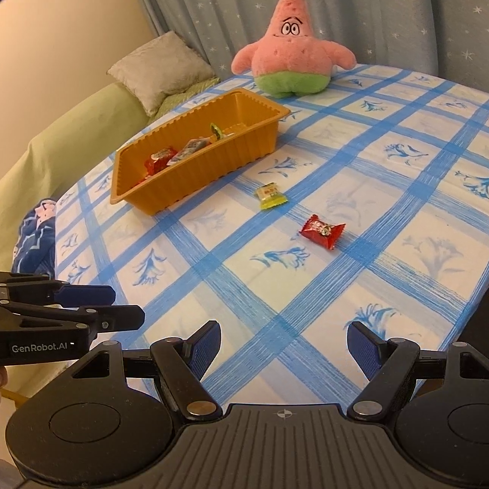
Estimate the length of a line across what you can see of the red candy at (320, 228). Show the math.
Physical span ≈ 3.7 cm
Opposite edges: (306, 221), (339, 238)
Span in pixels = √((339 − 306)² + (238 − 221)²) = 37 px
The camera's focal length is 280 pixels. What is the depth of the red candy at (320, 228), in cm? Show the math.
Depth = focal length × physical span ÷ span in pixels = 280 × 3.7 ÷ 37 = 28.0 cm
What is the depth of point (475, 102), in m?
0.405
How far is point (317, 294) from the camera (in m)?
0.246
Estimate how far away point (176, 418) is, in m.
0.055
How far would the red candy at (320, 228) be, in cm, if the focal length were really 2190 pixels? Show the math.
Depth = focal length × physical span ÷ span in pixels = 2190 × 3.7 ÷ 37 = 219.0 cm
